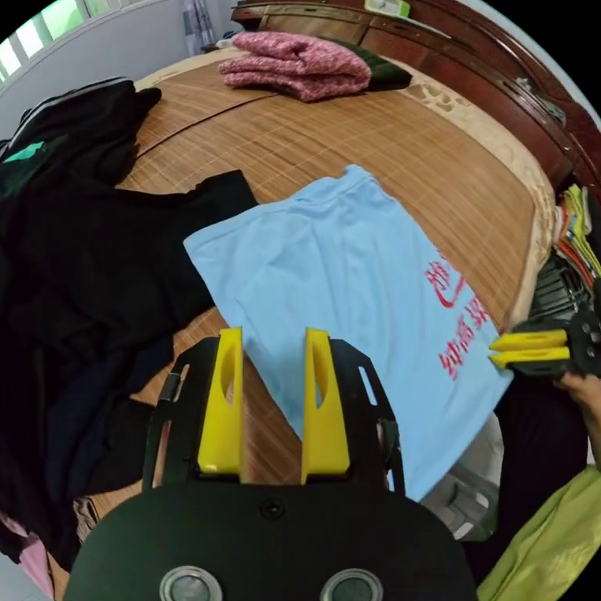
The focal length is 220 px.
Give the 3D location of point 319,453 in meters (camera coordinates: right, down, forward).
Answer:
(0.007, 0.048, 0.060)

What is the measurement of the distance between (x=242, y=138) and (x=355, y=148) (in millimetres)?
227

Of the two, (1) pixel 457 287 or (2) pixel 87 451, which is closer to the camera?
(2) pixel 87 451

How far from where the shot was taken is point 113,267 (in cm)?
21.3

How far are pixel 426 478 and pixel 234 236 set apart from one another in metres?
0.396

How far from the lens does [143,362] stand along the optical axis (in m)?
0.222

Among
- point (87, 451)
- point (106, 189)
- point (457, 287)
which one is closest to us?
point (87, 451)

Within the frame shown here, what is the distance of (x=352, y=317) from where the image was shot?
0.843 ft

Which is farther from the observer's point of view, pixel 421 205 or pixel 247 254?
pixel 421 205

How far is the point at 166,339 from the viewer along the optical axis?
0.235m

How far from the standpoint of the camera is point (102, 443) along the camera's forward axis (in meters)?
0.156

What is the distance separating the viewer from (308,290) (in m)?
0.260

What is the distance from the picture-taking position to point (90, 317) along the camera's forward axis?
0.178m

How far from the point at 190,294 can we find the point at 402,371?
0.897 ft

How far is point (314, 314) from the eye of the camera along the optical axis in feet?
0.824

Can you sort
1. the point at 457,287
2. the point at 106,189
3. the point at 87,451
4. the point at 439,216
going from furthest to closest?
the point at 439,216 → the point at 457,287 → the point at 106,189 → the point at 87,451

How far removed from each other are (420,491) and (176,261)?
438mm

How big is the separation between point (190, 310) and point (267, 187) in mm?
229

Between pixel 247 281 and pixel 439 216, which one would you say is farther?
pixel 439 216

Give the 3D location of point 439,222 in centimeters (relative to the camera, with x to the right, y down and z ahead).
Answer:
(24.7, -14.4, 34.8)

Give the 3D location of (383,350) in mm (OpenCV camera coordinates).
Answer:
(99, 56, 248)

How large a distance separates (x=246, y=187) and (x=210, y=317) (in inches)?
8.04

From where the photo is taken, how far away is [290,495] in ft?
0.137
